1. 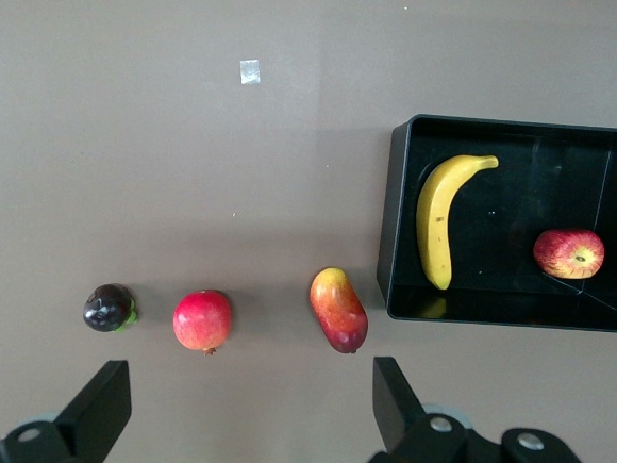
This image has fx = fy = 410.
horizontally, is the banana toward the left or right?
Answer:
right
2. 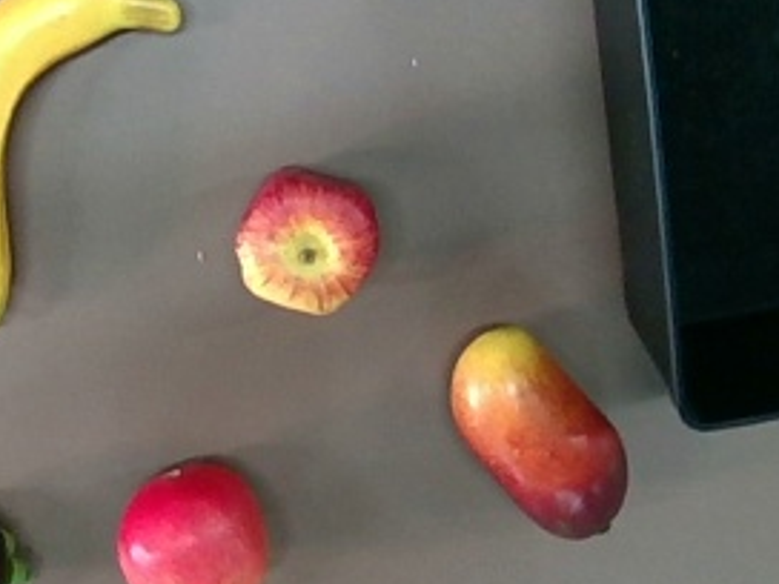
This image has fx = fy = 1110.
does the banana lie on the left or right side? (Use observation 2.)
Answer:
left
